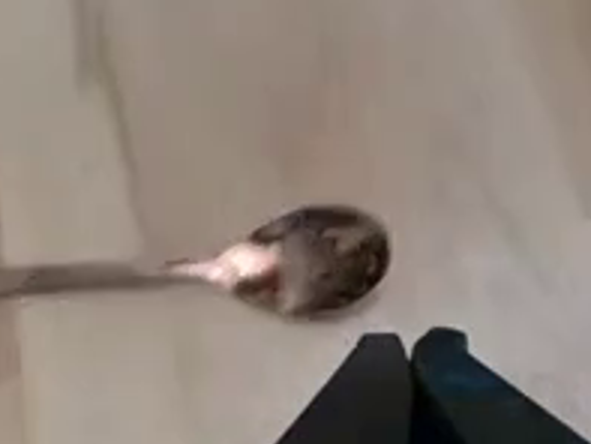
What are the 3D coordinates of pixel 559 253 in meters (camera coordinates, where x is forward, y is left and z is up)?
(0.316, -0.086, -0.010)

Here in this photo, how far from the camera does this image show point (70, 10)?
0.352 meters

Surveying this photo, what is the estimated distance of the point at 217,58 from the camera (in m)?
0.344

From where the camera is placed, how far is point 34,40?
1.141 feet

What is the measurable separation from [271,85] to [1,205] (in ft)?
0.330

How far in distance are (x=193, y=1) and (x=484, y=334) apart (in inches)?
6.21

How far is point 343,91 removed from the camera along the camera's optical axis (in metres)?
0.338

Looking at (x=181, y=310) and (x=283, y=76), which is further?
(x=283, y=76)

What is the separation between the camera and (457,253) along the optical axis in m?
0.317

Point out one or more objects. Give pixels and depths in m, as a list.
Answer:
- loose spoon (163,271): 0.317 m

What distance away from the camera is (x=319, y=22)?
348 mm

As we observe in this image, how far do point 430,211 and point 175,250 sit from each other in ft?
0.280

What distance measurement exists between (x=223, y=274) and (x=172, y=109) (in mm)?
63

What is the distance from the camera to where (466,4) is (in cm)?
34.8

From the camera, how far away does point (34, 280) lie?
31.8 centimetres

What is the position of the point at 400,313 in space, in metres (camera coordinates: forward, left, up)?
(0.310, -0.034, -0.029)
